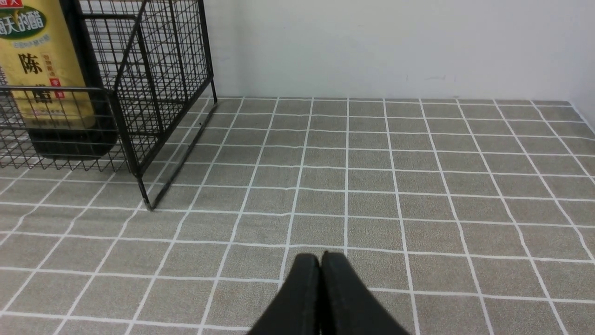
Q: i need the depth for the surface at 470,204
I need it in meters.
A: 0.392 m.
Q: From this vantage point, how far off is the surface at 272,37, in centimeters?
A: 55.1 cm.
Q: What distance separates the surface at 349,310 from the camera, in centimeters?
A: 8.4 cm.
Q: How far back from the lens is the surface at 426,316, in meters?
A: 0.298 m.
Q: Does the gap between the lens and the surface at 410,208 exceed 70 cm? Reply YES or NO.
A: NO.
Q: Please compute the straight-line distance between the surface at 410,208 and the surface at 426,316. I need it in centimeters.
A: 11.7 cm.
